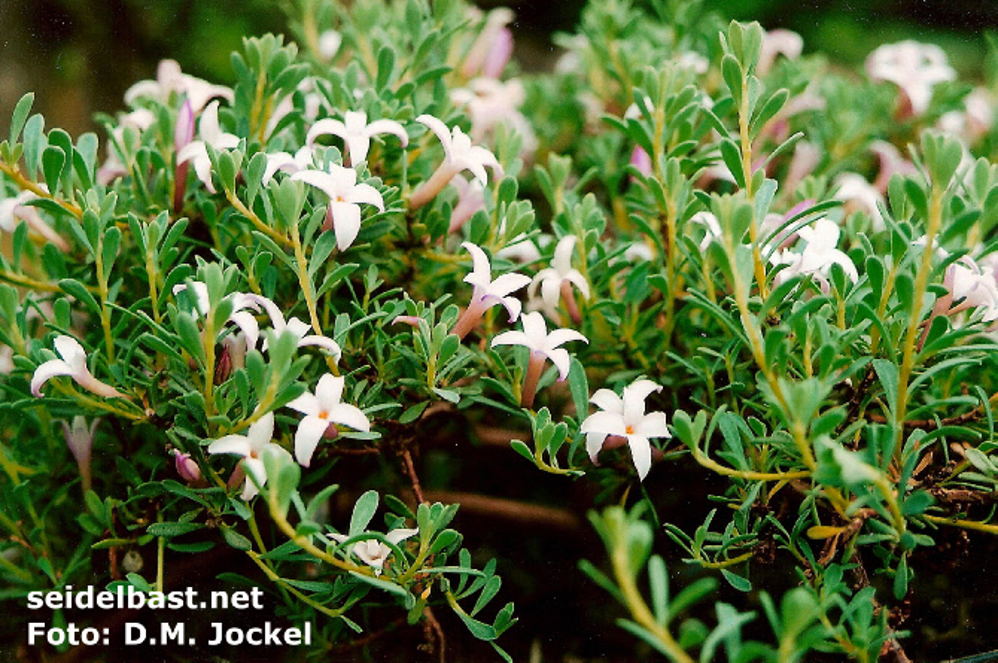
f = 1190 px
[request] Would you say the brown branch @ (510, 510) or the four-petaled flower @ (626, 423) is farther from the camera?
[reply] The brown branch
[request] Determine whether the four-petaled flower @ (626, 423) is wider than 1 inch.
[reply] No
